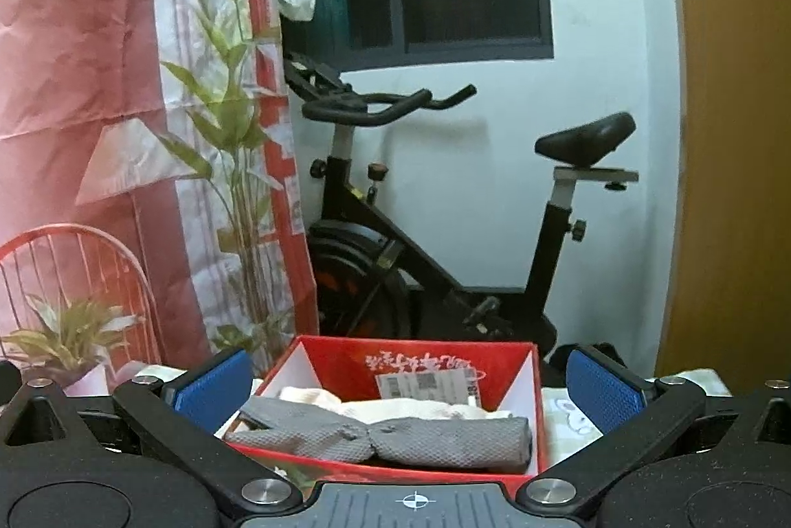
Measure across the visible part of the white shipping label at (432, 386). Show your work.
Actual span ~ 13.3 cm
Endpoints: (377, 386), (478, 386)
Span in the image = 478 - 377 = 101 px
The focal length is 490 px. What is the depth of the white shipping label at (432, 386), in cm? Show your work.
Depth = focal length * actual span / span in the image = 490 * 13.3 / 101 = 64.5 cm
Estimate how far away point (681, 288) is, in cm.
75.0
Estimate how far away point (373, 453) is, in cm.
43.7
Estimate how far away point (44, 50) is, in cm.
54.2
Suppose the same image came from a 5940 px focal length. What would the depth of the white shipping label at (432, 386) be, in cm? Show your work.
Depth = focal length * actual span / span in the image = 5940 * 13.3 / 101 = 782.2 cm
